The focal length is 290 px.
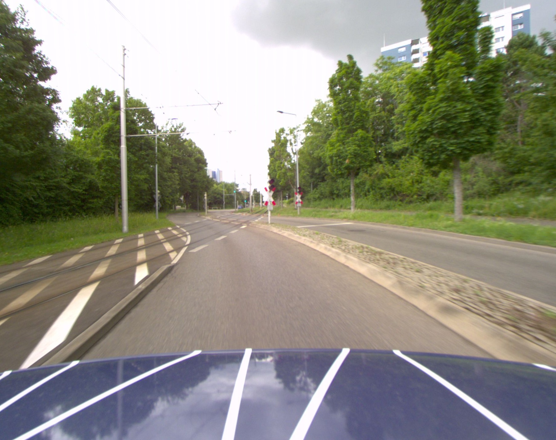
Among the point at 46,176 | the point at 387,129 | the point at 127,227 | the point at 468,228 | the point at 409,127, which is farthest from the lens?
the point at 387,129

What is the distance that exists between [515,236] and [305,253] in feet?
19.9

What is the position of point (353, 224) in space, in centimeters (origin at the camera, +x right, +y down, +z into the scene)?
(451, 25, 1832)

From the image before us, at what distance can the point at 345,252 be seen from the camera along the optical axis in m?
8.34

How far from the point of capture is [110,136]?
18812mm

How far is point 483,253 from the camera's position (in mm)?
8685

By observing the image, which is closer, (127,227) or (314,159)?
(127,227)

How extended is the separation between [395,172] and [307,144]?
16.2 m

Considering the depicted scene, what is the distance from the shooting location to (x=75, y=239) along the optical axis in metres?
13.3

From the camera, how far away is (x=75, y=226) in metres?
16.0

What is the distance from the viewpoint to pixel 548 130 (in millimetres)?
14220

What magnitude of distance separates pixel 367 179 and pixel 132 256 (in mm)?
23836

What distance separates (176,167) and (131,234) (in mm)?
37928

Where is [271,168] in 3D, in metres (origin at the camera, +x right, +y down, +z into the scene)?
(-1.33, -7.74, 43.41)

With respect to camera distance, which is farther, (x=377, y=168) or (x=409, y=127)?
(x=377, y=168)

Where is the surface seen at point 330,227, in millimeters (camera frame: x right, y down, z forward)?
(2914, 400, 17127)

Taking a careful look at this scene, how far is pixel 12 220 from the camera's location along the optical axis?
16.0 meters

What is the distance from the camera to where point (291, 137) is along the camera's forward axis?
110 feet

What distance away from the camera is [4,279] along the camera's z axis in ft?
20.8

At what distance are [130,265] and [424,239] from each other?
1018cm

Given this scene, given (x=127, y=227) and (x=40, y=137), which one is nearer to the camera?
(x=40, y=137)

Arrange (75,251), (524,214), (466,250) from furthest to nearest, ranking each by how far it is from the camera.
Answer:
(524,214)
(75,251)
(466,250)

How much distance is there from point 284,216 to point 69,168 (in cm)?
2112
